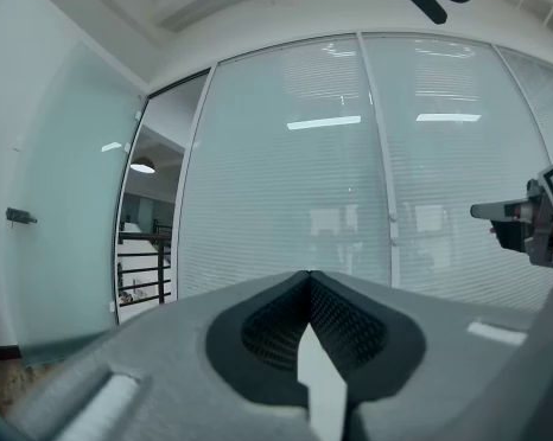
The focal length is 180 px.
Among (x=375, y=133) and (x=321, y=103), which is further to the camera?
(x=321, y=103)

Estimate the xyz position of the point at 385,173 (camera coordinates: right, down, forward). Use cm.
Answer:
(45.0, -18.7, 64.0)

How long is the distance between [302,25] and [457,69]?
1125 mm

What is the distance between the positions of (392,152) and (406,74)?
0.522m

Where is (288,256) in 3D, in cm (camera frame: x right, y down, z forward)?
(5.1, 15.6, 77.4)

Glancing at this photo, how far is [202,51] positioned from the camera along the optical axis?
1184mm

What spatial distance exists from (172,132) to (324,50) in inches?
72.99

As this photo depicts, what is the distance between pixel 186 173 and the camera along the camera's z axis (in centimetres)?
102.7

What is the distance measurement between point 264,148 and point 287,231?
16.85 inches

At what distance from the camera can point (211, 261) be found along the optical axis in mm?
913

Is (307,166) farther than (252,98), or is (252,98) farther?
(252,98)

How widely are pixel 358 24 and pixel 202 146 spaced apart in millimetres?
1349

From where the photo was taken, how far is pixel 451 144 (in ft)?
1.725

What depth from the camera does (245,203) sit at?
34.13 inches

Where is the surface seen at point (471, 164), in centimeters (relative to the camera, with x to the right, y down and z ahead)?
(86.7, -21.7, 48.9)

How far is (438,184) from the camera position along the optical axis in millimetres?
557

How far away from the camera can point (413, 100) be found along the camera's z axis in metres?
0.591

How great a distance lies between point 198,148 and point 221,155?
0.197 metres

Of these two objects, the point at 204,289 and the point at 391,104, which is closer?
the point at 391,104

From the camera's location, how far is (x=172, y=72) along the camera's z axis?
1.297 meters

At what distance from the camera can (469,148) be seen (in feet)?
1.604
